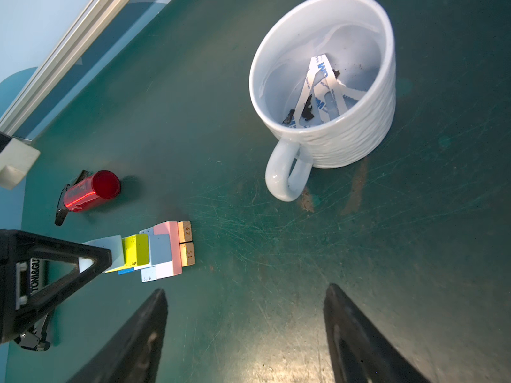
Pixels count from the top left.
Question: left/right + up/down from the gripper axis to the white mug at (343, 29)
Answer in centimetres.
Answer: Right by 8.2 centimetres, up by 10.7 centimetres

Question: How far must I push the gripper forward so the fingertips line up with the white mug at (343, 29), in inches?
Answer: 5.2 inches

